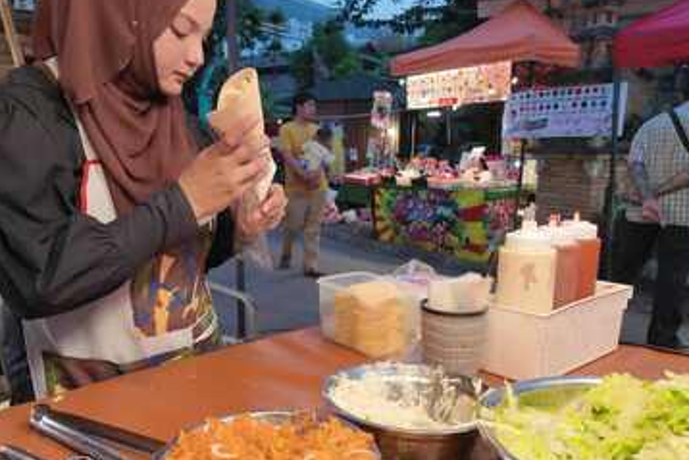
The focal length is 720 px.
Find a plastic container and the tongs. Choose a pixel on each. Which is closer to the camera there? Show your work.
Plastic container: pixel (555, 335), depth ≈ 112.9 cm
Tongs: pixel (95, 439), depth ≈ 87.1 cm
Comparison: 87.1 < 112.9
Closer: tongs
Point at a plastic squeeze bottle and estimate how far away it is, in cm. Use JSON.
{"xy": [526, 270], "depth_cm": 111.6}
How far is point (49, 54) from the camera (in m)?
1.13
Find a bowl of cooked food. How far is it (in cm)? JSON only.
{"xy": [408, 412], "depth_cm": 92.1}
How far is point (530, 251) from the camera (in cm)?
111.9
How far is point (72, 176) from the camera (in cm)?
108.1
